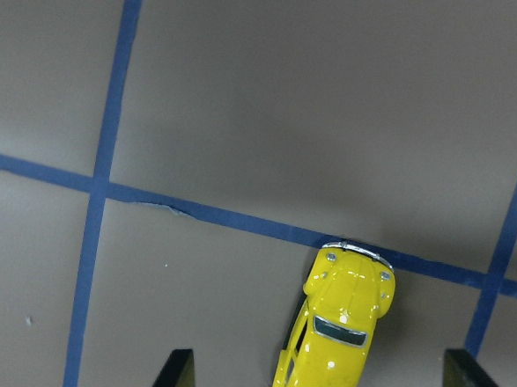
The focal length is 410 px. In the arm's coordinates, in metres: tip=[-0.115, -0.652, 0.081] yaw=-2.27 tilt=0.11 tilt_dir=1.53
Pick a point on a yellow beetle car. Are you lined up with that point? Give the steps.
Yellow beetle car: pixel (349, 288)
Spot straight below the gripper: (316, 310)
Error right in the picture ≈ 0.017 m
Error up in the picture ≈ 0.011 m
Picture right, in the arm's axes = (cos(yaw), sin(yaw)) = (cos(-2.27), sin(-2.27)) = (-0.644, -0.765)
Picture up, in the arm's axes = (-sin(yaw), cos(yaw)) = (0.765, -0.644)
Move = error right × picture right + error up × picture up = 0.017 × (-0.644, -0.765) + 0.011 × (0.765, -0.644) = (-0.003, -0.020) m
New position = tip + move = (-0.115, -0.652) + (-0.003, -0.020) = (-0.118, -0.672) m
Distance to move = √((-0.003)² + (-0.020)²) = 0.02022 m
Lined up (within 0.02 m)? 0.02022 ≥ 0.02, so no
